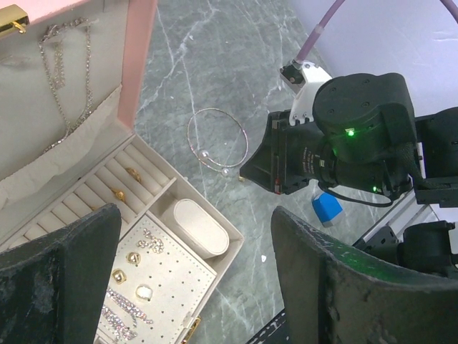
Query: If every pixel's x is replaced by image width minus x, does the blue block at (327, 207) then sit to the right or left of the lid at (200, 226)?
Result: left
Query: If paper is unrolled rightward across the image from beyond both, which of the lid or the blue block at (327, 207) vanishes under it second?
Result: the blue block
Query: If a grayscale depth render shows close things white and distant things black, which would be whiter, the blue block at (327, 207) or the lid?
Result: the lid
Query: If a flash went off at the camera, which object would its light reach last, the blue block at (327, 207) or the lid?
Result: the blue block
